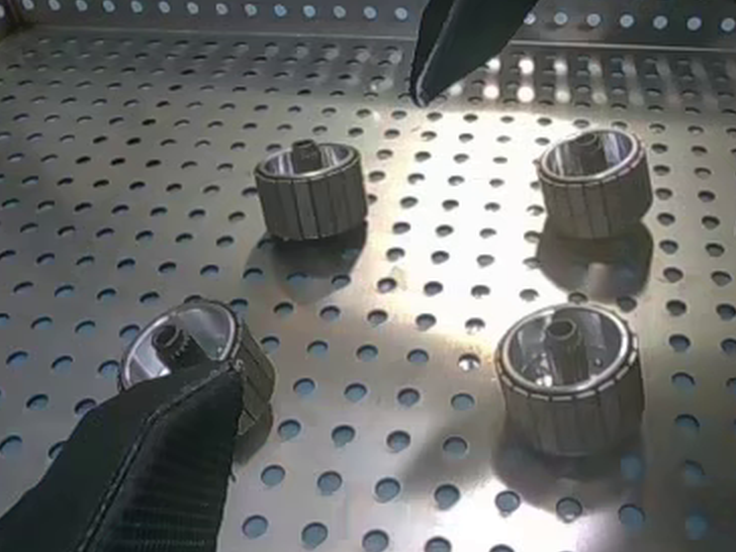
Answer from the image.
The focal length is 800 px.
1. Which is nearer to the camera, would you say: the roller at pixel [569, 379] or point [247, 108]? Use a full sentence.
Between the roller at pixel [569, 379] and point [247, 108], the lens is nearest to the roller at pixel [569, 379].
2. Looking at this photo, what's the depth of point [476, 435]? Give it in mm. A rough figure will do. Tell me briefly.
The z-distance from the camera to point [476, 435] is 209 mm.
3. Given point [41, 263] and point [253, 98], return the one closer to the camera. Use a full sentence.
Of point [253, 98] and point [41, 263], the one nearer the lens is point [41, 263].
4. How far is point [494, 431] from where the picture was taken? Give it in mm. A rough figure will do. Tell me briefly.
The depth of point [494, 431] is 210 mm.
